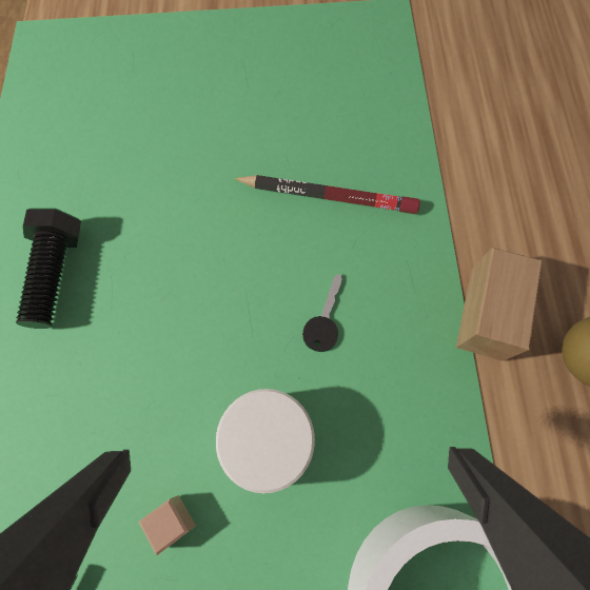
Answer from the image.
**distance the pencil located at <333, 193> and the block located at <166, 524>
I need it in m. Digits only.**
0.219

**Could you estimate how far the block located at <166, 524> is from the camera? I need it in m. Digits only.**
0.225

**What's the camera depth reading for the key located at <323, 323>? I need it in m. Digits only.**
0.273

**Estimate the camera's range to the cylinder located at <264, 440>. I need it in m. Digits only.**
0.221

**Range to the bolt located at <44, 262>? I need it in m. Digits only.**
0.270

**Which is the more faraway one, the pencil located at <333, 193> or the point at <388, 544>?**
pencil located at <333, 193>

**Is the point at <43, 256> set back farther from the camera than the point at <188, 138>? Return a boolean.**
False

